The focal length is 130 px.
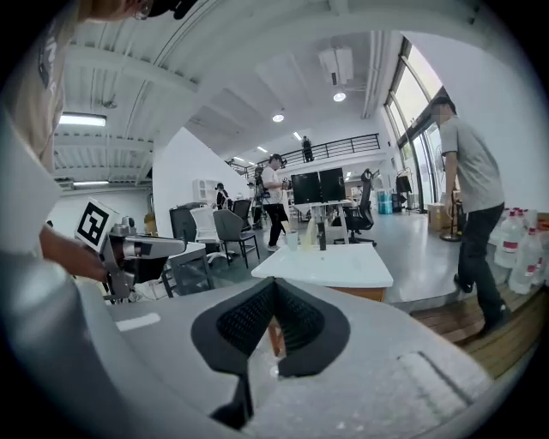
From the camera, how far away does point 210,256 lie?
6.313 ft

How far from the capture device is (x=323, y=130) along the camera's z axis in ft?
18.789

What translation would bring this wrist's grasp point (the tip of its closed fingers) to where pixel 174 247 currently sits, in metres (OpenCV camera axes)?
(-0.170, 0.003, 0.085)

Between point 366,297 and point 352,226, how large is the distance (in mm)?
1425

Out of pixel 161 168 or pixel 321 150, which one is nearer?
pixel 161 168

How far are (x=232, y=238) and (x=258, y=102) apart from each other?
6.445m

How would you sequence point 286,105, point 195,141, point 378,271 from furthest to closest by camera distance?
point 286,105 → point 195,141 → point 378,271

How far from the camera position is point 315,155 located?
20.527ft

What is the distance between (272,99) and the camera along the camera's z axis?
4.762 m

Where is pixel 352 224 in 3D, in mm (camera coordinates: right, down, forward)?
(1048, 114, 1589)

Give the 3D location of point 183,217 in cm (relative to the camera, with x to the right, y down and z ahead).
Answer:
(-166.1, 2.9, 205.5)

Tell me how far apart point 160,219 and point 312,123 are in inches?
292.22

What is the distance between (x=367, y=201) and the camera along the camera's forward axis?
1.495m

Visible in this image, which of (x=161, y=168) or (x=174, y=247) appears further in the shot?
(x=161, y=168)

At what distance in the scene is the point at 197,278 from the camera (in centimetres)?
118.8

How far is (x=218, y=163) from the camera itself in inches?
169.44

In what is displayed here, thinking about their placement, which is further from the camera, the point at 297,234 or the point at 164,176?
the point at 164,176

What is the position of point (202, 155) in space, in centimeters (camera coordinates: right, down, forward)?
(-233.6, -192.6, 360.5)

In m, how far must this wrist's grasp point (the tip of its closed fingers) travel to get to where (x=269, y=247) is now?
2.248

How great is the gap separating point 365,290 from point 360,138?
7.104 metres

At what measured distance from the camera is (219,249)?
2039mm

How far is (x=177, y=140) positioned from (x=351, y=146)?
6.717 metres

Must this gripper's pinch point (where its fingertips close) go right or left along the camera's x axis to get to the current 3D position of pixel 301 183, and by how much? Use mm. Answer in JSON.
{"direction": "right", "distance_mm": 398}

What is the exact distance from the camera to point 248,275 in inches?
56.97

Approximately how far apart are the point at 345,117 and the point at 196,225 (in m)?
7.660

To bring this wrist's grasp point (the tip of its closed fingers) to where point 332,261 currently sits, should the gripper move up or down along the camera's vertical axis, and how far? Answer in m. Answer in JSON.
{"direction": "down", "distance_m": 0.175}

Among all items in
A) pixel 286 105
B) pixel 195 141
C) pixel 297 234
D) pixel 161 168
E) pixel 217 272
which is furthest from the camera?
pixel 286 105
